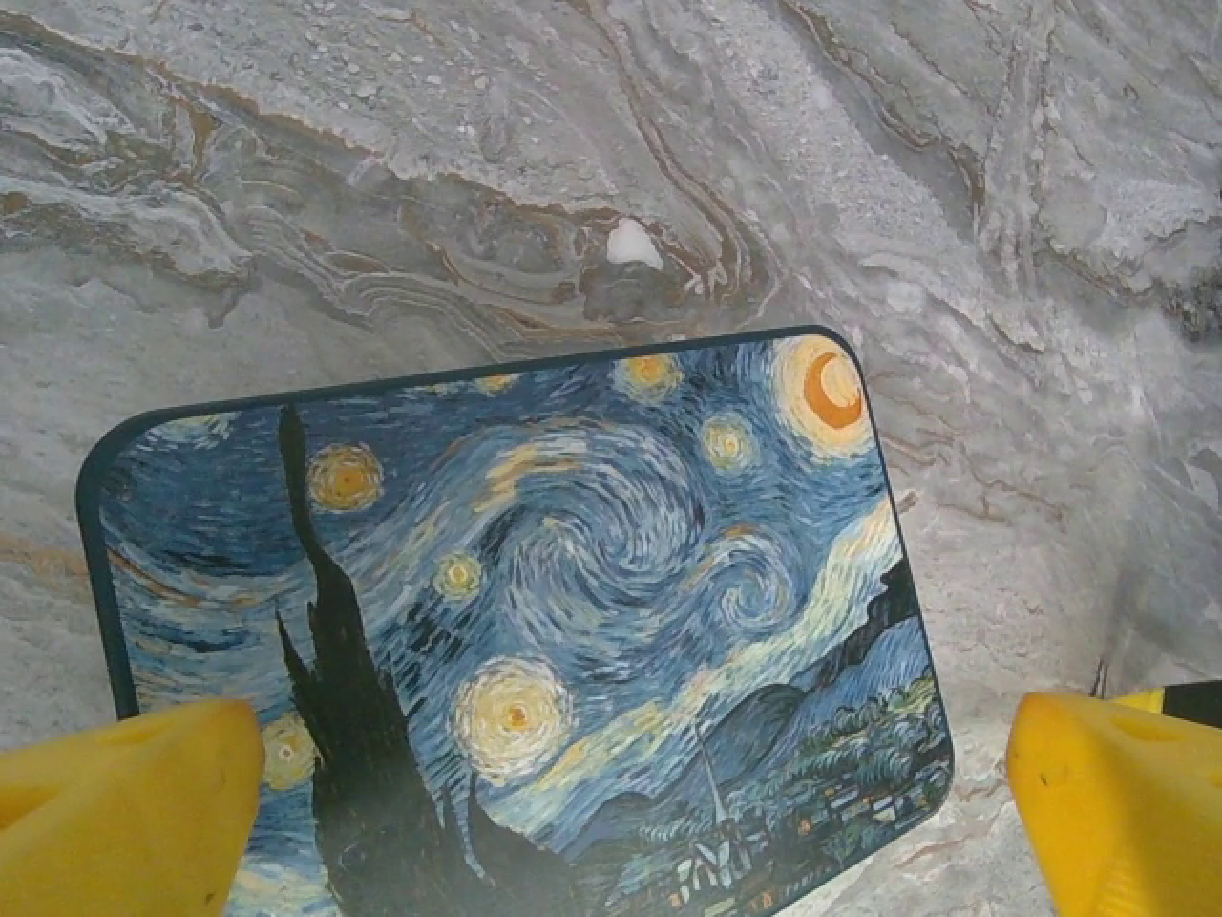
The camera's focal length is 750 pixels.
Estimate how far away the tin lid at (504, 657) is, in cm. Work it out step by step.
Real size ≈ 17.4 cm
Edge pixels: (117, 707), (917, 604)
Size in pixels = √((917 - 117)² + (707 - 604)²) = 807 px
Depth = focal length × real size / size in pixels = 750 × 17.4 / 807 = 16.2 cm
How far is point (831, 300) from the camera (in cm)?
30.1
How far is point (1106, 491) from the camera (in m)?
0.368
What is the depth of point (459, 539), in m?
0.143
